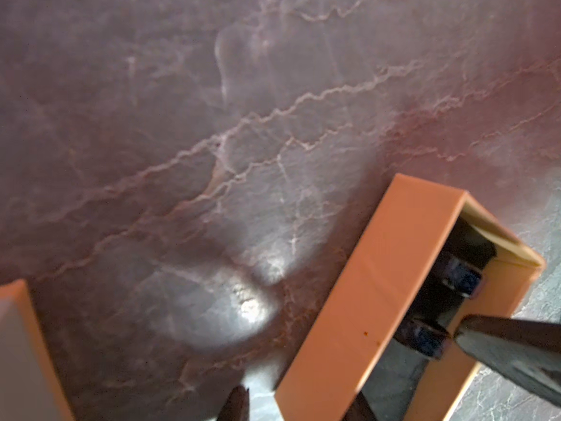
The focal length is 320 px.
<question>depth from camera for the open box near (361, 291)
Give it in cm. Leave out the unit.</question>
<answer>8.9</answer>
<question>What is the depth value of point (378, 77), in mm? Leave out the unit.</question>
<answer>88</answer>
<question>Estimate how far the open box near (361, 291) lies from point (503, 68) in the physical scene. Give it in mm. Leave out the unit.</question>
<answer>84</answer>
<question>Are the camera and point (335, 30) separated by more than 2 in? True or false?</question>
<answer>true</answer>
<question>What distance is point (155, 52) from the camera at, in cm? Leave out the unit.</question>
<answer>6.8</answer>
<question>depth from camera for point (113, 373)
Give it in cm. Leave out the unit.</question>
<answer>8.2</answer>
